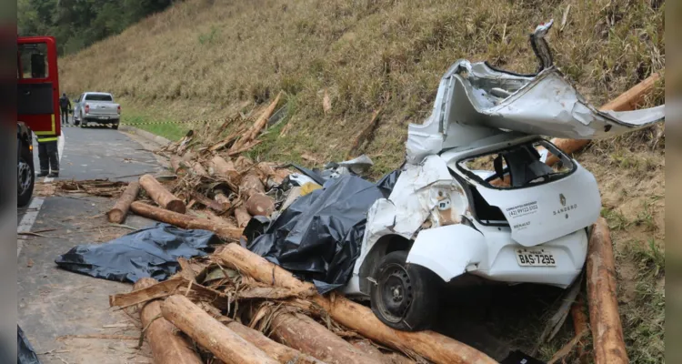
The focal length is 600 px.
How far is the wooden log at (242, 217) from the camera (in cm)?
949.2
